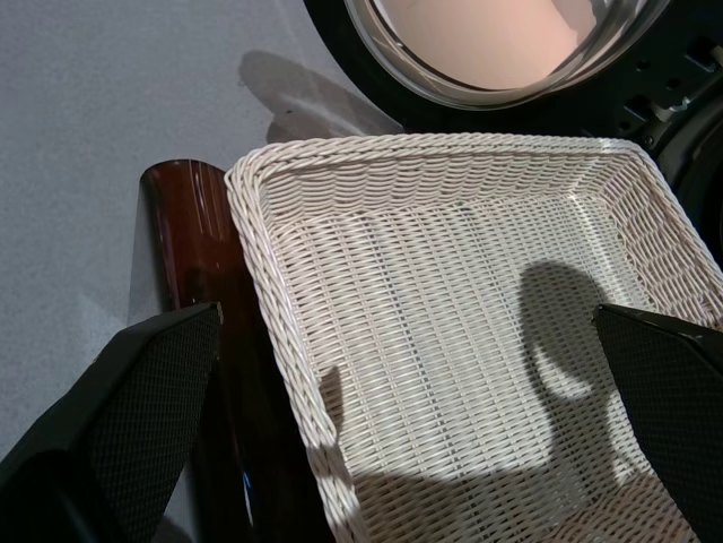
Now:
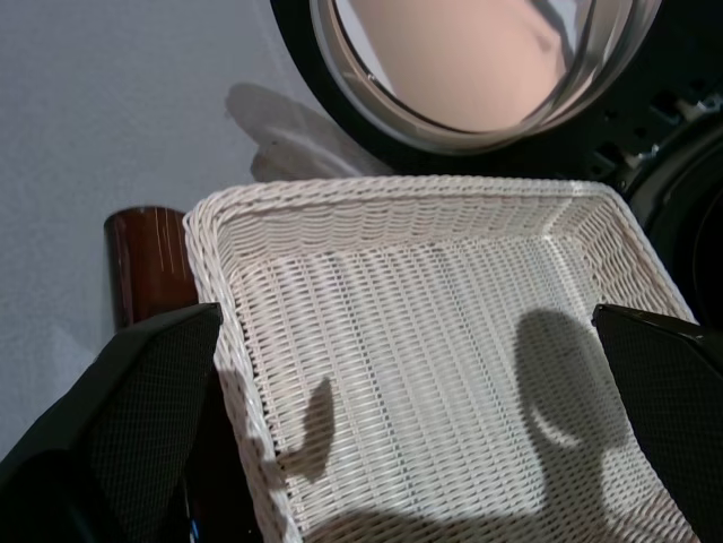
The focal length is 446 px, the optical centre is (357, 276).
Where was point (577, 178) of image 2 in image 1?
[604, 135]
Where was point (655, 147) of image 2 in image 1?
[686, 100]
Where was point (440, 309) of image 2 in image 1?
[470, 267]
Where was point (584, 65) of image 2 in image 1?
[618, 15]
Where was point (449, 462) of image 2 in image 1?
[483, 415]
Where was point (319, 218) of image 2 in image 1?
[353, 177]
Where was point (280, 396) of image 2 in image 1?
[320, 352]
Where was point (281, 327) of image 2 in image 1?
[318, 285]
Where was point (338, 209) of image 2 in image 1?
[372, 167]
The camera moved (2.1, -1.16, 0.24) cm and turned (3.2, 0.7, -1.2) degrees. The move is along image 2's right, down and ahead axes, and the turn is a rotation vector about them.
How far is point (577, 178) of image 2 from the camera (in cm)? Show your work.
Match in image 1: (604, 135)
Lens distortion: small
Without the rotation = (604, 135) rotated by (-3.2, -0.7, 1.2) degrees = (596, 168)
Shift in x = 596 - 577 = 19 px
Pixels from centre = 596 - 357 = 239 px
Depth = (focal length * move right - pixels from centre * move ahead) / shift = (446 * 2.1 - 239 * 0.24) / 19 = (936.6 - 57.36) / 19 = 879.24 / 19 = 46.3 cm
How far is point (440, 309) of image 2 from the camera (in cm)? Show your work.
Match in image 1: (470, 267)
Lens distortion: small
Without the rotation = (470, 267) rotated by (-3.2, -0.7, 1.2) degrees = (464, 294)
Shift in x = 464 - 440 = 24 px
Pixels from centre = 464 - 357 = 107 px
Depth = (focal length * move right - pixels from centre * move ahead) / shift = (446 * 2.1 - 107 * 0.24) / 24 = (936.6 - 25.68) / 24 = 910.92 / 24 = 38.0 cm
